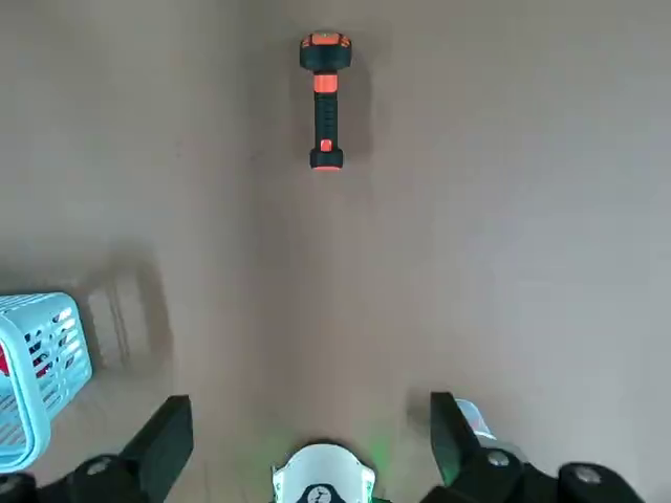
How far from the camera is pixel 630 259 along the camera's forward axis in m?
0.659

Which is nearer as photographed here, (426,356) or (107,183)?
(107,183)

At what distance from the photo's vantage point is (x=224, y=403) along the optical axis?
72.5 cm

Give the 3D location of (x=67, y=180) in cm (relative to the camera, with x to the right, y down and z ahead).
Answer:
(-42.4, -11.4, 63.4)

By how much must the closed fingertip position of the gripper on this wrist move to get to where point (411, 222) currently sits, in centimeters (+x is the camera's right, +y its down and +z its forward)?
(12.7, -10.3, 49.2)

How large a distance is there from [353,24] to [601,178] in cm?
44.6

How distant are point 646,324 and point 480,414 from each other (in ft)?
1.049

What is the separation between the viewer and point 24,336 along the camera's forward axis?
54.7cm

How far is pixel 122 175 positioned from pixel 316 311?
14.83 inches

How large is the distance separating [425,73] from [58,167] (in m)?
0.582

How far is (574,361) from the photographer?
0.702 meters

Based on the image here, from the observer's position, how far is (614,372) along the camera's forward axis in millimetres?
707

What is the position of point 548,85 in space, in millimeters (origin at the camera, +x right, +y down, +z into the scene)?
(315, -250, 598)

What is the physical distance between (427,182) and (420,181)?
1.0cm

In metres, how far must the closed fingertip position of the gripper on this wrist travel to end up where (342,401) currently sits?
0.605

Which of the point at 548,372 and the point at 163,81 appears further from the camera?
the point at 548,372

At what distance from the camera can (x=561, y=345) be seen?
696mm

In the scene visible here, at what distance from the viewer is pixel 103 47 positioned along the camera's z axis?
0.589 m

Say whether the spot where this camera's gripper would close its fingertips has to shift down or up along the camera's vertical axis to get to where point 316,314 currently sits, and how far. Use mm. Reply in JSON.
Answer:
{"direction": "down", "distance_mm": 49}

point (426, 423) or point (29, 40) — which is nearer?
point (29, 40)

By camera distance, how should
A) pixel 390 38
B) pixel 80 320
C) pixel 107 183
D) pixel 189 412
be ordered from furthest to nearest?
1. pixel 80 320
2. pixel 107 183
3. pixel 390 38
4. pixel 189 412

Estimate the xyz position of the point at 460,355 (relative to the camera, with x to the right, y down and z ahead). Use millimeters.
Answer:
(214, 177, 700)

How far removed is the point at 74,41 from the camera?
587 mm

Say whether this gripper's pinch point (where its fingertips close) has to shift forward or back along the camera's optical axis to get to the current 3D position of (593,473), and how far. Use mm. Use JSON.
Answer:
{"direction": "back", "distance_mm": 68}

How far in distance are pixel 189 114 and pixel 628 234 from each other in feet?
2.354

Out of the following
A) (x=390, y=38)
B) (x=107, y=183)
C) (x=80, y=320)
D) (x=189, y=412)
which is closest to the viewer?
(x=189, y=412)

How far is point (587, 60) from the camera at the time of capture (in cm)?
58.9
